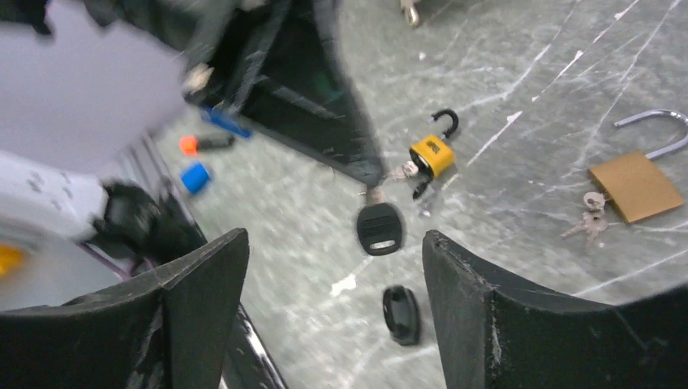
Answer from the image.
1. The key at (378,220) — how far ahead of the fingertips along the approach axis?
1.2 in
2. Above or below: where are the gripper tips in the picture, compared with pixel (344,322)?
above
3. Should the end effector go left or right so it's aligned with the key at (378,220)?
right
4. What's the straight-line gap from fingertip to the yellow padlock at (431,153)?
12.0 in
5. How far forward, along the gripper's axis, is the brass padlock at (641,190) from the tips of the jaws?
5.5 in
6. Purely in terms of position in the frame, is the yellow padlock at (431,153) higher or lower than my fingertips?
higher
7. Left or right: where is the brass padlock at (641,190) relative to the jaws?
right
